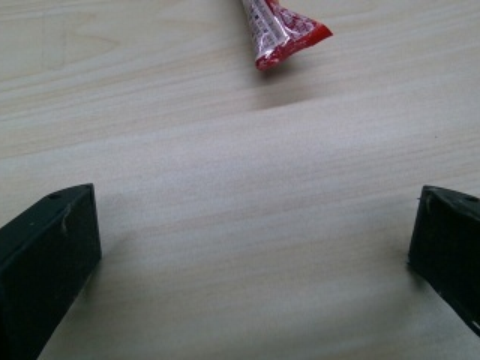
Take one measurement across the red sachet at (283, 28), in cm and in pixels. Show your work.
Physical span ≈ 2.3 cm
Opposite edges: (252, 35), (318, 21)
Span in the image = sqrt((318 - 252)^2 + (35 - 21)^2) = 67 px
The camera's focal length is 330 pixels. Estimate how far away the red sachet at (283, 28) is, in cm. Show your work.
Distance = focal length * physical span / span in the image = 330 * 2.3 / 67 = 11.3 cm
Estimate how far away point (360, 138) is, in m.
0.116
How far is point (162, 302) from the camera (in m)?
0.095
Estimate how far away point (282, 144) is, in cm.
11.6
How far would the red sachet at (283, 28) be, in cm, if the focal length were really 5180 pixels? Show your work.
Distance = focal length * physical span / span in the image = 5180 * 2.3 / 67 = 177.8 cm
